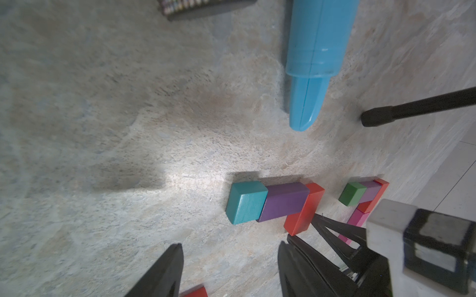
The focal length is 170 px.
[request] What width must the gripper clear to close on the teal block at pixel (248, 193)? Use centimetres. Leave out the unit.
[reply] 3.1
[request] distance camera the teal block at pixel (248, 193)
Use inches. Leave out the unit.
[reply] 5.2
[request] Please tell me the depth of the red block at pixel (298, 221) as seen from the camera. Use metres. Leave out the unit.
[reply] 0.190
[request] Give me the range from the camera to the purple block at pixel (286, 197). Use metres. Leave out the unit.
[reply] 0.157
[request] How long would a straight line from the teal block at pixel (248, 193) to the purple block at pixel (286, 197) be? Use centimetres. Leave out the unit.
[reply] 4.7
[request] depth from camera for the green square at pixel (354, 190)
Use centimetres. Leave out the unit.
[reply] 23.7
